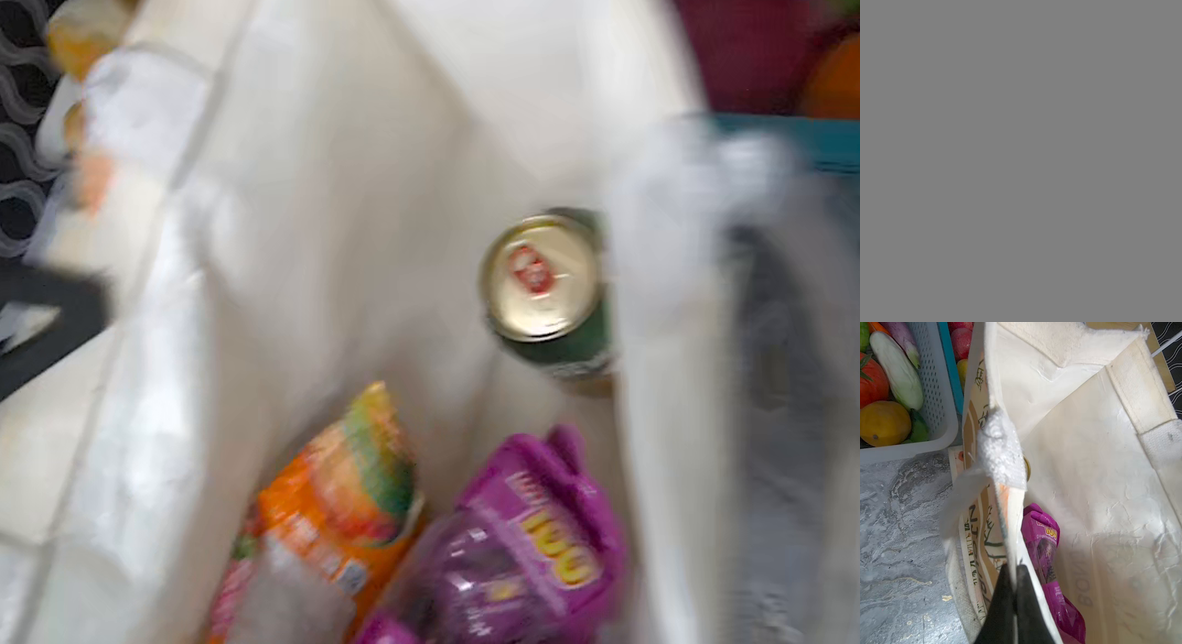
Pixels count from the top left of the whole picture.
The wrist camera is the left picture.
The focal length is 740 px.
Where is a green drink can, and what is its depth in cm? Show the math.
Pixel: (544, 295)
Endpoints: (534, 216), (552, 374)
Size in pixels = √((552 − 534)² + (374 − 216)²) = 159 px
Real size ≈ 6.7 cm
Depth = focal length × real size ÷ size in pixels = 740 × 6.7 ÷ 159 = 31.2 cm
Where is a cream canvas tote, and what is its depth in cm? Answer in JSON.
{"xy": [373, 89], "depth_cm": 29.5}
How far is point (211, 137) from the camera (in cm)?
24.8
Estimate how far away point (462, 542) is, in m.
0.30
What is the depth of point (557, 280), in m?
0.32
